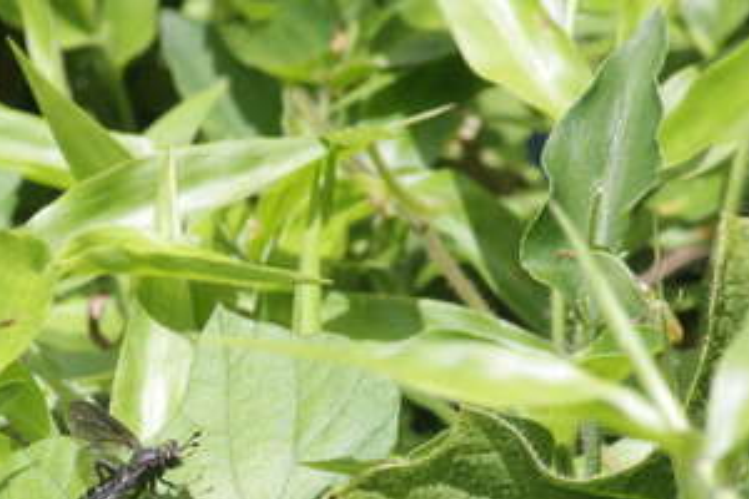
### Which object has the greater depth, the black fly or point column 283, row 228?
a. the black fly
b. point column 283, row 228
b.

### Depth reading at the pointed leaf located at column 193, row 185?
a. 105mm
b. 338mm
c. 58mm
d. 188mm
b.

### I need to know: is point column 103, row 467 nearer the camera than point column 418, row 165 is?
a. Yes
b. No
a.

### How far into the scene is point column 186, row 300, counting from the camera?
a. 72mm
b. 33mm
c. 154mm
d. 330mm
d.

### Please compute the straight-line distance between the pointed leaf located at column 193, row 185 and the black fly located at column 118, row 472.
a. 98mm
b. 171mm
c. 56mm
c.

